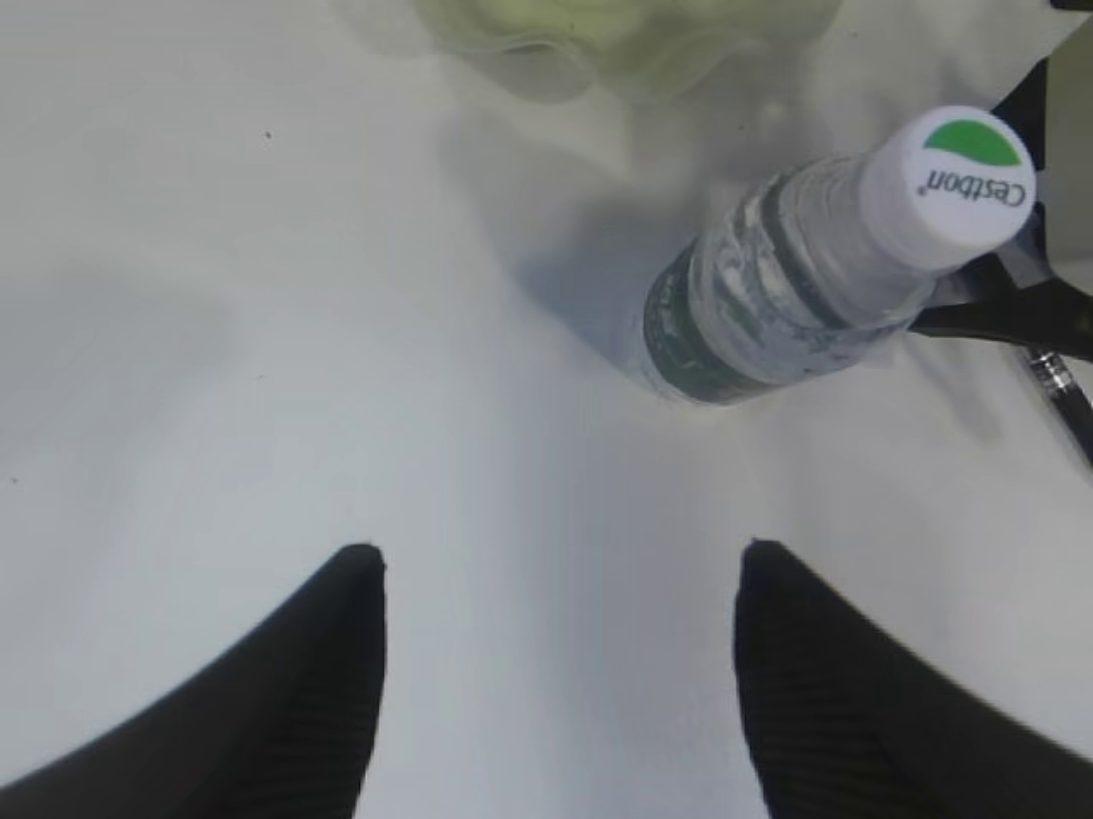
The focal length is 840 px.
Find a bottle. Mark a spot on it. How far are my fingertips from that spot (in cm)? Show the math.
Where the fingertips would meet: pixel (563, 603), depth ≈ 12.0 cm
Bottle: pixel (832, 255), depth ≈ 20.4 cm
Ahead = object depth − fingertip depth = 20.4 − 12.0 = 8.4 cm
Right of the fingertips ≈ 6.7 cm
Down from the fingertips ≈ -6.3 cm
Total distance = √(ahead² + right² + down²) = √(8.4² + 6.7² + (-6.3)²) = 12.5 cm
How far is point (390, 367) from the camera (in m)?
0.327
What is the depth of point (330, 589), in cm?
10.2
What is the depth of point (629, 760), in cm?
31.8
